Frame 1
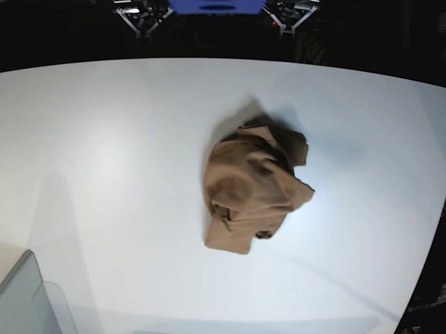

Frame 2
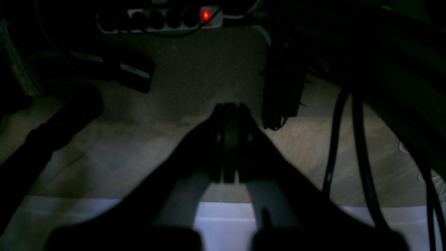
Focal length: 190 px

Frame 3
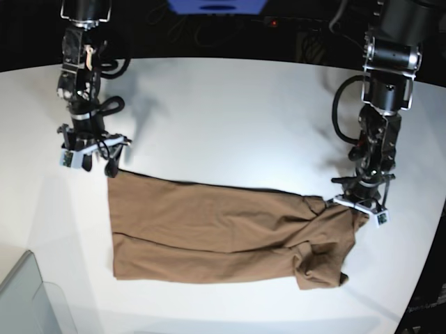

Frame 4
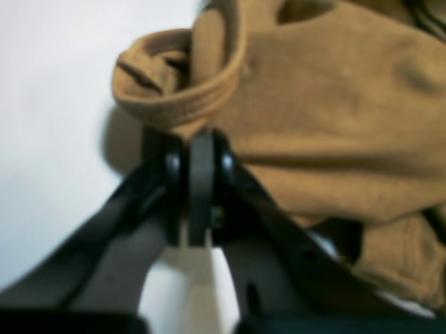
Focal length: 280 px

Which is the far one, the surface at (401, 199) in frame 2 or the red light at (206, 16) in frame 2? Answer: surface at (401, 199) in frame 2
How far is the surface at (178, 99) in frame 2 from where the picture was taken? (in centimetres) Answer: 64.6
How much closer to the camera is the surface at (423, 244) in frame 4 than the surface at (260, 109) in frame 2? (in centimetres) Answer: 54.8
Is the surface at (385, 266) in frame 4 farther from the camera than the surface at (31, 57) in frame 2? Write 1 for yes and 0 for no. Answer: 0
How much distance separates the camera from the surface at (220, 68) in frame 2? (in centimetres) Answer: 58.8
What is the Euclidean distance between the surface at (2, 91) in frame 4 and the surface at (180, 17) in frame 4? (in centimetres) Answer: 8.6
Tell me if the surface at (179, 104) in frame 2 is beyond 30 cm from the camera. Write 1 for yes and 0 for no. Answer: 1
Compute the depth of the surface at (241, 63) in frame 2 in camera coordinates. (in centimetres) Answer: 57.9
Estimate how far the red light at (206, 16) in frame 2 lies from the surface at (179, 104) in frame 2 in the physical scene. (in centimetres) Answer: 31.8
